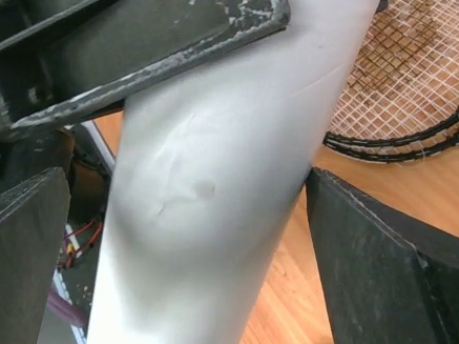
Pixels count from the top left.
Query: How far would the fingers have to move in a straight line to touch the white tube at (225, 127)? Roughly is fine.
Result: 4 centimetres.
